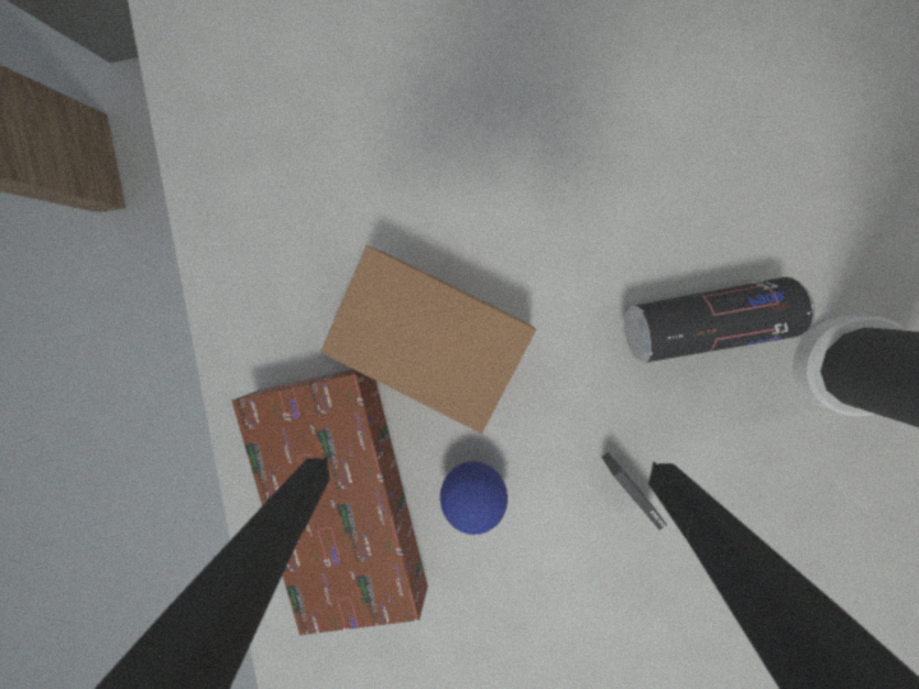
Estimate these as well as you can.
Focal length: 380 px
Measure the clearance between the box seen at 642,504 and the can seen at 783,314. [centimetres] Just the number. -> 9.8
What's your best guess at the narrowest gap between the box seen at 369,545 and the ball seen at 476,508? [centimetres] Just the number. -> 4.6
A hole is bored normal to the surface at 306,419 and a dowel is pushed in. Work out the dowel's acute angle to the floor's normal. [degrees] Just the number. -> 0
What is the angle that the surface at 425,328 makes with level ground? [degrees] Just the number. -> 0
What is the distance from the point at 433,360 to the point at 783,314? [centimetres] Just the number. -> 28.6
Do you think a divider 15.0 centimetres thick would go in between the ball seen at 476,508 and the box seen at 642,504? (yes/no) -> no
